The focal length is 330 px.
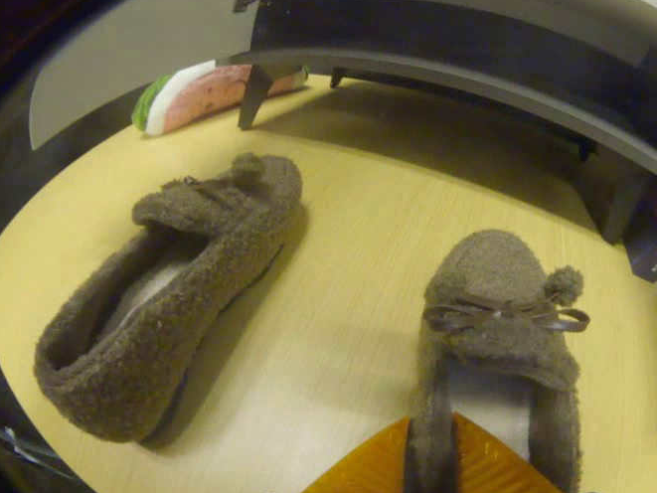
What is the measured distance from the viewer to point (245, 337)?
17.6cm

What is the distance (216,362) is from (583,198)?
422 mm

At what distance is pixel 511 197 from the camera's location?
0.282m

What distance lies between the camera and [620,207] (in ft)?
0.707

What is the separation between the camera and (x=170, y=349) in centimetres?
13.0

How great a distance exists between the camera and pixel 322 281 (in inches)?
8.03

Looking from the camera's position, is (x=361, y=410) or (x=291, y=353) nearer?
(x=361, y=410)

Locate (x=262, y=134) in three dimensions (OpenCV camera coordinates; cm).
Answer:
(-9.0, -15.6, 37.2)

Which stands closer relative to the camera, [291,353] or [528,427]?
[528,427]

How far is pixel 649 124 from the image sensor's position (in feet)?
0.707

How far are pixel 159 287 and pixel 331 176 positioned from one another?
0.617 ft

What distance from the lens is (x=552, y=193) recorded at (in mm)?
297

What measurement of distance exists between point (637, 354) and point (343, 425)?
0.231m

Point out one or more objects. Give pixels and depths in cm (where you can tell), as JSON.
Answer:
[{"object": "cabinet", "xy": [485, 40]}, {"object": "floor", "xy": [348, 258], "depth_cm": 21.8}]

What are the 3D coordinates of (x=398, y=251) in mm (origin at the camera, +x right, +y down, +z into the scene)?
(49, 4, 222)

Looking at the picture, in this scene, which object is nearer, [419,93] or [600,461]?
[600,461]

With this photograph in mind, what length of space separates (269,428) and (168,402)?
56 millimetres

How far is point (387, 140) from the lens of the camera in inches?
14.07
